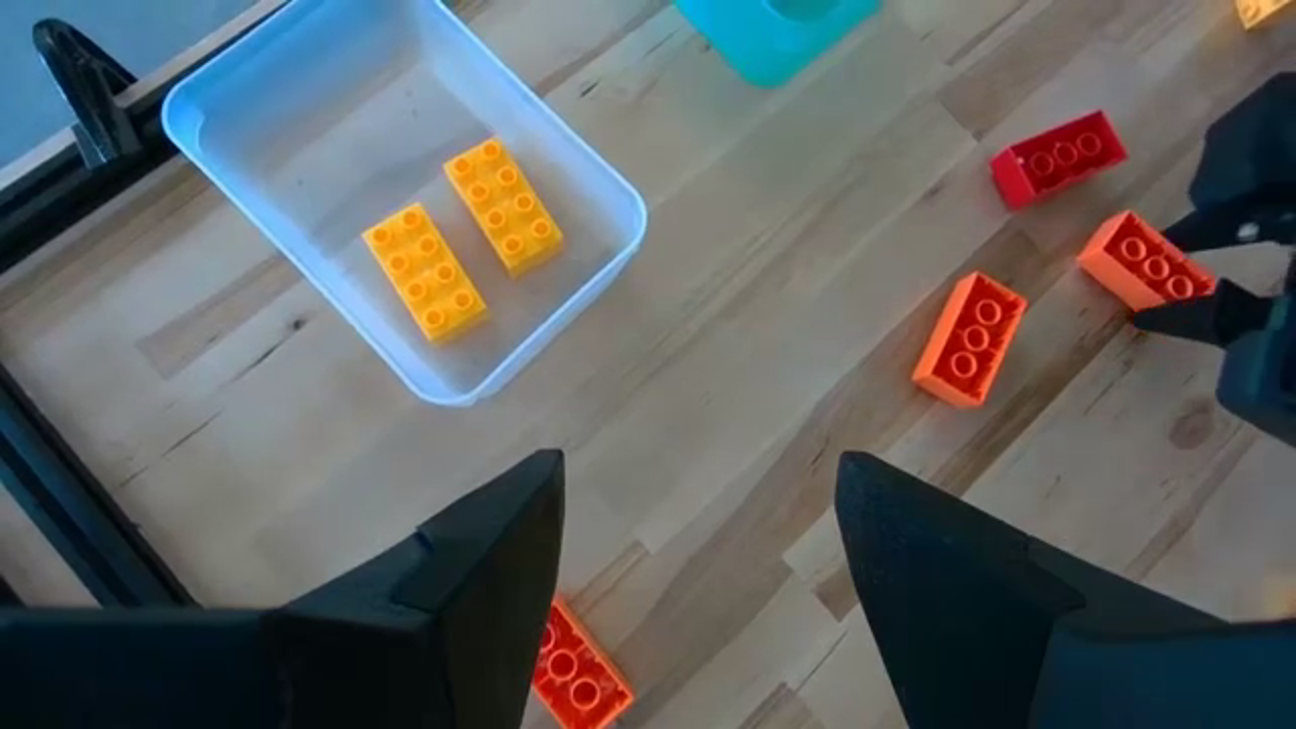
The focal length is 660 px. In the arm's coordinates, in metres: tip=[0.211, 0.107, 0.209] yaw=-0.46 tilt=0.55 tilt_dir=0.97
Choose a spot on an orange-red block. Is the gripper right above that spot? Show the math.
Orange-red block: at (582, 689)
Spot straight below the gripper: (637, 495)
Gap right in the image ≈ -0.026 m
Gap up in the image ≈ -0.087 m
Image right, in the arm's axes = (cos(yaw), sin(yaw)) = (cos(-0.46), sin(-0.46)) = (0.896, -0.444)
Image up, in the arm's axes = (-sin(yaw), cos(yaw)) = (0.444, 0.896)
Move = gap right · image right + gap up · image up = -0.026 · (0.896, -0.444) + (-0.087) · (0.444, 0.896) = (-0.062, -0.066) m
Goal = tip + move = (0.211, 0.107) + (-0.062, -0.066) = (0.149, 0.041) m
Distance to move = √((-0.062)² + (-0.066)²) = 0.091 m
Lined up (within 0.02 m)? 0.091 ≥ 0.02, so no
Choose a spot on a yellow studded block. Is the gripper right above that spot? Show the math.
Yellow studded block: at (482, 173)
Spot straight below the gripper: (637, 495)
Gap right in the image ≈ -0.079 m
Gap up in the image ≈ 0.160 m
Image right, in the arm's axes = (cos(yaw), sin(yaw)) = (cos(-0.46), sin(-0.46)) = (0.896, -0.444)
Image up, in the arm's axes = (-sin(yaw), cos(yaw)) = (0.444, 0.896)
Move = gap right · image right + gap up · image up = -0.079 · (0.896, -0.444) + 0.160 · (0.444, 0.896) = (0.000, 0.178) m
Goal = tip + move = (0.211, 0.107) + (0.000, 0.178) = (0.211, 0.285) m
Distance to move = √(0.000² + 0.178²) = 0.178 m
Lined up (within 0.02 m)? 0.178 ≥ 0.02, so no
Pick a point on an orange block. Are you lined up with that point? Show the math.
Orange block: at (960, 363)
Spot straight below the gripper: (637, 495)
Gap right in the image ≈ 0.169 m
Gap up in the image ≈ 0.066 m
Image right, in the arm's axes = (cos(yaw), sin(yaw)) = (cos(-0.46), sin(-0.46)) = (0.896, -0.444)
Image up, in the arm's axes = (-sin(yaw), cos(yaw)) = (0.444, 0.896)
Move = gap right · image right + gap up · image up = 0.169 · (0.896, -0.444) + 0.066 · (0.444, 0.896) = (0.181, -0.016) m
Goal = tip + move = (0.211, 0.107) + (0.181, -0.016) = (0.392, 0.091) m
Distance to move = √(0.181² + (-0.016)²) = 0.182 m
Lined up (within 0.02 m)? 0.182 ≥ 0.02, so no
